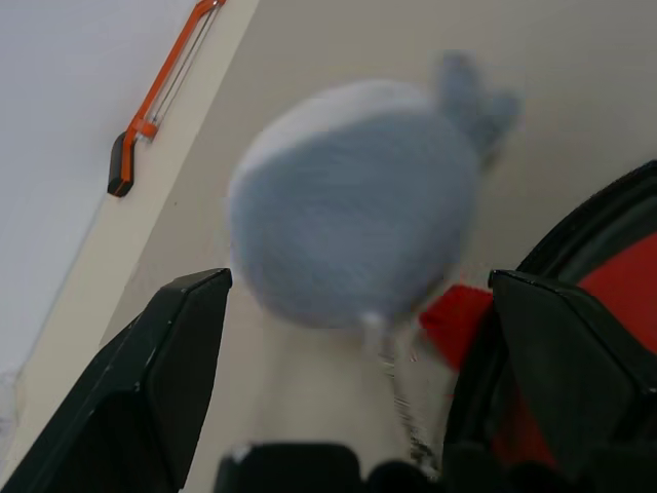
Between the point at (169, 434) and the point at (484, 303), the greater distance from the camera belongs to the point at (484, 303).
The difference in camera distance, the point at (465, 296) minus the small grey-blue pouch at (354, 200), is 23 mm.
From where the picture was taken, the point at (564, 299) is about 76 mm away.
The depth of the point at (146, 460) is 63 mm.
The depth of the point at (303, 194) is 102 mm.
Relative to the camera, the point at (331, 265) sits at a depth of 102 mm.
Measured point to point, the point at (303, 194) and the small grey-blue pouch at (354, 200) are 13 mm apart.
